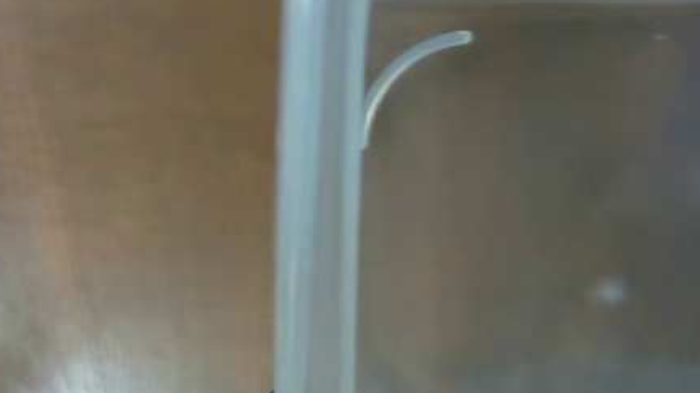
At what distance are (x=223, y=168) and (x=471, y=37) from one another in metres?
0.074

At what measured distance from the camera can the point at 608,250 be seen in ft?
0.548

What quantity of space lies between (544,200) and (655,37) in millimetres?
51

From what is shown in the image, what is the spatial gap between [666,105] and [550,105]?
1.34 inches

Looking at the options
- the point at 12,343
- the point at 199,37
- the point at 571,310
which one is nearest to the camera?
the point at 199,37

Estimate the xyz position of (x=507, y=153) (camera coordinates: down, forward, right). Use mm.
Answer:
(-12, 152, 44)

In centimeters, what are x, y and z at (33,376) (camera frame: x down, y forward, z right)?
(5.7, 15.7, -10.2)

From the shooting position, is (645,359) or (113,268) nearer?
(113,268)

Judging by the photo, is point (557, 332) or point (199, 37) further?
point (557, 332)

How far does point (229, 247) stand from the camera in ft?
0.495

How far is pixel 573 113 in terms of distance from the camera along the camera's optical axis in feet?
0.494

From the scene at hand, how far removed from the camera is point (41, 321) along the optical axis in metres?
0.151

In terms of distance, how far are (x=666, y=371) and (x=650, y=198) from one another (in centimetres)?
6.8

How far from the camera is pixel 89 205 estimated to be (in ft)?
0.464

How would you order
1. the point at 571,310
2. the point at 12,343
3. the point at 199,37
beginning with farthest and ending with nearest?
the point at 571,310, the point at 12,343, the point at 199,37

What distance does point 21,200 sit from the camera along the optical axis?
0.139 m

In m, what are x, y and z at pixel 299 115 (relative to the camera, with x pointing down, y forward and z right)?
(-0.021, 0.140, -0.014)

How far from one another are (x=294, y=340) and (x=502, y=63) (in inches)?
3.96

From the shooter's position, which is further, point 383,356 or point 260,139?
point 383,356

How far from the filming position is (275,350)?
0.164 metres

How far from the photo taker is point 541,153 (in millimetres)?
153

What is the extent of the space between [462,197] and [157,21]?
0.095 metres

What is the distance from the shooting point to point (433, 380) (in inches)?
6.92
